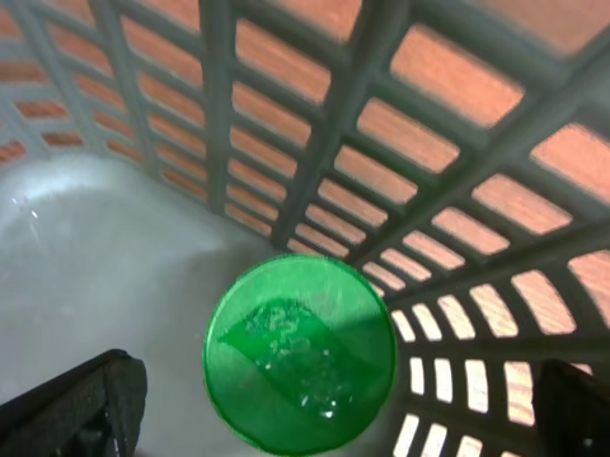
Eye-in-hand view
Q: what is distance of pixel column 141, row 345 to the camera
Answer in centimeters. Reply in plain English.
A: Pixel column 141, row 345 is at a depth of 20.9 centimeters.
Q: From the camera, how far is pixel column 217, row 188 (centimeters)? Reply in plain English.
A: Looking through the camera, pixel column 217, row 188 is about 19.0 centimeters away.
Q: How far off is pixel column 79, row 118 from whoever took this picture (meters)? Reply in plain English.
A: Relative to the camera, pixel column 79, row 118 sits at a depth of 0.186 meters.
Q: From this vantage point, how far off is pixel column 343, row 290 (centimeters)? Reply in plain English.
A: Along the camera's viewing axis, pixel column 343, row 290 is 14.3 centimeters out.
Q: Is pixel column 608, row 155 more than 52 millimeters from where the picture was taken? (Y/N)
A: Y
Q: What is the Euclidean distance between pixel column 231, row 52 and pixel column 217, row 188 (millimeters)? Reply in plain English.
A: The 3D distance between pixel column 231, row 52 and pixel column 217, row 188 comes to 93 millimeters.
